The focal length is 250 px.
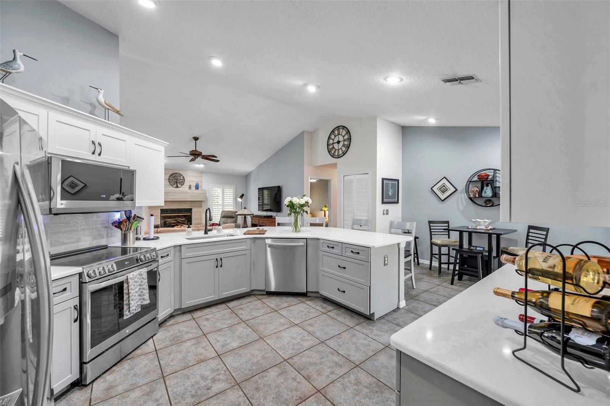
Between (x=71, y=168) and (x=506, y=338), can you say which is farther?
(x=71, y=168)

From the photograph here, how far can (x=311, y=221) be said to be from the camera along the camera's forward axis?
438cm

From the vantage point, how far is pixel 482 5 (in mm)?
1772

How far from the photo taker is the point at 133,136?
8.83ft

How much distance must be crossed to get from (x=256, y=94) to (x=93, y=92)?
8.67 ft

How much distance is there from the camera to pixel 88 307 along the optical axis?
184 cm

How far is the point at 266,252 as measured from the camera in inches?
136

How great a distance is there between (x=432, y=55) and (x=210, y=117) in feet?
14.8

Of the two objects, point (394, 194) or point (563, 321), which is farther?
point (394, 194)

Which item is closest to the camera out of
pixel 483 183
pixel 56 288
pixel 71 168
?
pixel 56 288

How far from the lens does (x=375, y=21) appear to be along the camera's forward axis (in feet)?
6.91

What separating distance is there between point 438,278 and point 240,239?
3.46 m

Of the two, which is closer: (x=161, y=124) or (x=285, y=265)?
(x=285, y=265)

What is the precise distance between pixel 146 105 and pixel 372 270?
5.00 meters

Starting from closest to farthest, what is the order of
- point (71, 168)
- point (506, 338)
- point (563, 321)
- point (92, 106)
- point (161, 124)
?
point (563, 321) < point (506, 338) < point (71, 168) < point (92, 106) < point (161, 124)

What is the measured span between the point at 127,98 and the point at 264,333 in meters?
4.74

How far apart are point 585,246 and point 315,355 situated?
4.67 metres

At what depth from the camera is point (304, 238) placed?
3.40 m

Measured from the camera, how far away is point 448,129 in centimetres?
504

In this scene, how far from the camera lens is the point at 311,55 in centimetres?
280

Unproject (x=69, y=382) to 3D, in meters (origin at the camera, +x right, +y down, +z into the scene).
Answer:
(-1.65, 1.26, 1.74)

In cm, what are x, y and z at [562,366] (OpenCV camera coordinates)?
(68, 43, 65)

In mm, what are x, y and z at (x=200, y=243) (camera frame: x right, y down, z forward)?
(-1249, 487, 2977)
